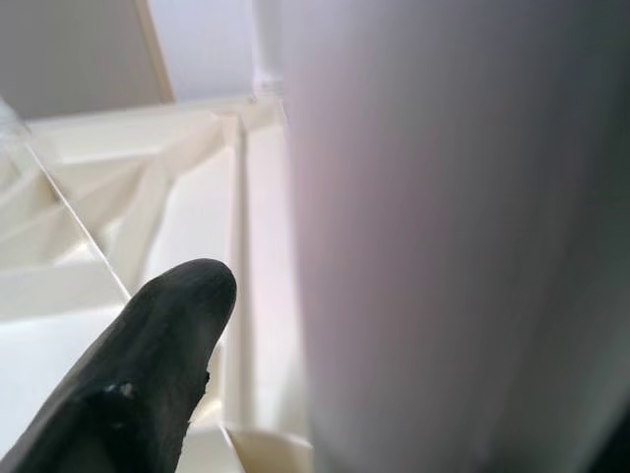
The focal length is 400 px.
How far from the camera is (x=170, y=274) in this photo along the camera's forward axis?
0.087 m

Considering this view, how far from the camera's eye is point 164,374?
6.4cm

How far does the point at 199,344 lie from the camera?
7.4cm

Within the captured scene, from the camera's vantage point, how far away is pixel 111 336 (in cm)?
6.7

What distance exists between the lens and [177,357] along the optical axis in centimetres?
6.7

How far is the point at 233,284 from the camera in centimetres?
9.7
